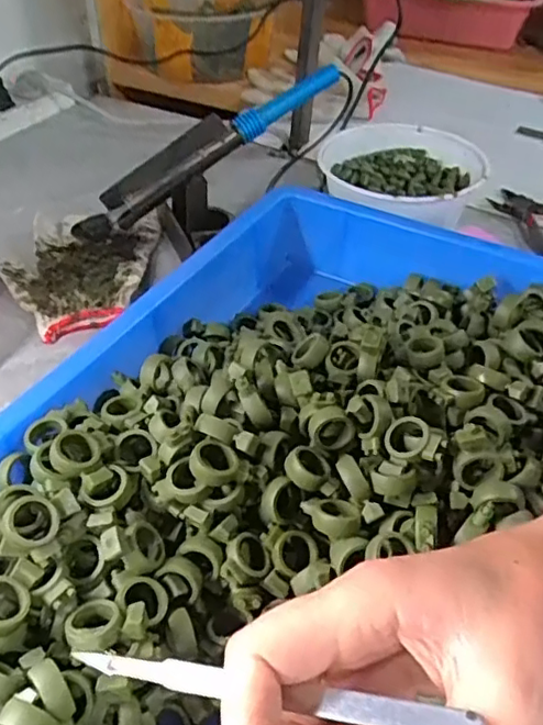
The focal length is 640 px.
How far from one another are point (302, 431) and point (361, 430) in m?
0.035

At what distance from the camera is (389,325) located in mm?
476

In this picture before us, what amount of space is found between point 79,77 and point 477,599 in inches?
43.87

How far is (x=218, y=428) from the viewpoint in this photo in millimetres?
361

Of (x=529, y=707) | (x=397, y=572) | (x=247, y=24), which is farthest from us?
(x=247, y=24)

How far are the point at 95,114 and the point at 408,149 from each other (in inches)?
18.39

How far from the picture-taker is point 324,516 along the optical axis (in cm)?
34.6

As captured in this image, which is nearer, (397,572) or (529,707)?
(529,707)

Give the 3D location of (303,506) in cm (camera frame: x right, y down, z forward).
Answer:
(1.8, 8.2, 36.2)

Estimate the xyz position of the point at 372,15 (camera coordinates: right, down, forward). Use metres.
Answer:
(0.198, -0.681, 1.261)

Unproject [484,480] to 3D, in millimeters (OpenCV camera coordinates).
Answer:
(117, 65, 354)

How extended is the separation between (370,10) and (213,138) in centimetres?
83.7

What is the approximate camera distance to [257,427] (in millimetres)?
381

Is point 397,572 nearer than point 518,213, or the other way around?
point 397,572

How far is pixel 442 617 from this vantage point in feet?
0.636

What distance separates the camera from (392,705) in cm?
18.4

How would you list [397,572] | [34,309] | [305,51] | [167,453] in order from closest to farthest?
[397,572] → [167,453] → [34,309] → [305,51]

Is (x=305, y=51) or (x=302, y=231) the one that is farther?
(x=305, y=51)

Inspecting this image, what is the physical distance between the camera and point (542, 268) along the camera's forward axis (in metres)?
0.506

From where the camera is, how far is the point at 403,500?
354mm

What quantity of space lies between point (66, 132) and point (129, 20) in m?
0.237

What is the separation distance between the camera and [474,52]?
1164 mm

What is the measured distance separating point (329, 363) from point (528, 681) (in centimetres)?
25.5
